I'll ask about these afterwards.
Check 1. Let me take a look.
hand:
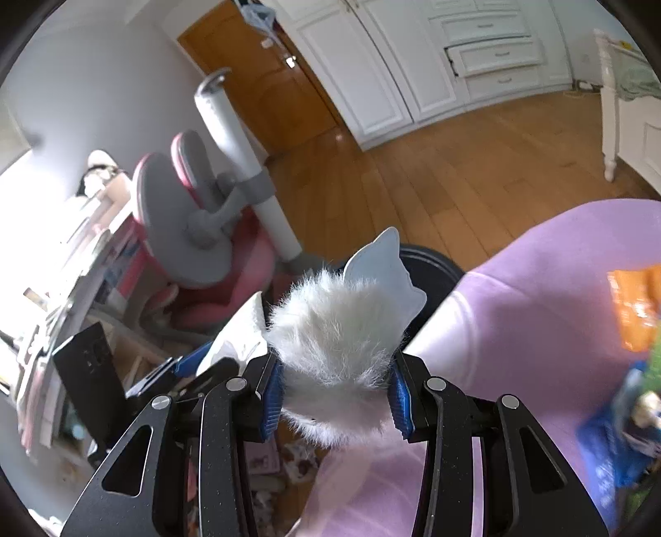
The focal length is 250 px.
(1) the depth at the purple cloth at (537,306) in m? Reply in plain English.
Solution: That's 0.132 m.
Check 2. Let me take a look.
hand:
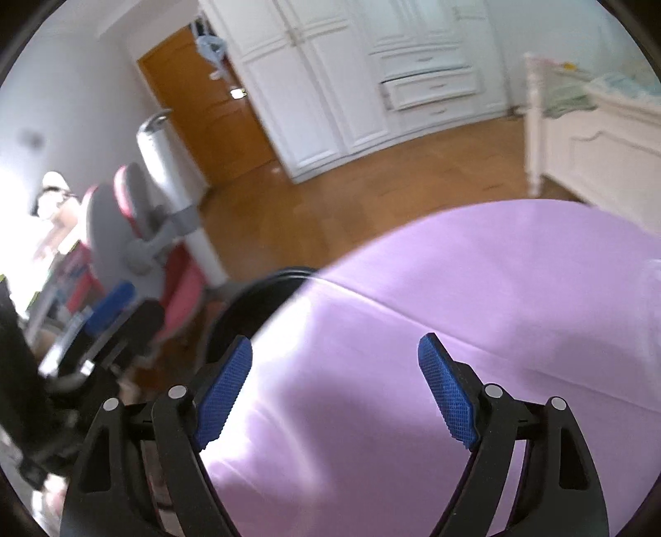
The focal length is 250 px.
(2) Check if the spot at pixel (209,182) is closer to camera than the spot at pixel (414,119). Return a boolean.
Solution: False
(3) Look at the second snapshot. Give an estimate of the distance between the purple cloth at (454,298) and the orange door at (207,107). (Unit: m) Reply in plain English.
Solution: Looks like 3.080 m.
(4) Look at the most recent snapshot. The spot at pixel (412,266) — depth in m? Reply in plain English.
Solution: 0.215 m, roughly.
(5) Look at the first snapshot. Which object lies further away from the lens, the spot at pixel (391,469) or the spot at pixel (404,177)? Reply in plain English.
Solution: The spot at pixel (404,177) sits farther back.
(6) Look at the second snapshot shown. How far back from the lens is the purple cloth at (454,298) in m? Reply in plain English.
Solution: I'd say 0.183 m.
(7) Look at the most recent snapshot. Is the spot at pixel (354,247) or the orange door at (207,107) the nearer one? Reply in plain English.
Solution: The spot at pixel (354,247) is nearer the lens.
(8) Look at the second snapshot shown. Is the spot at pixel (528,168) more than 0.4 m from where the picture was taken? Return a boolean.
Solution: True
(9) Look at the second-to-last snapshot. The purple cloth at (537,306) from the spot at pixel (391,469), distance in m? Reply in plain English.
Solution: Around 0.143 m.
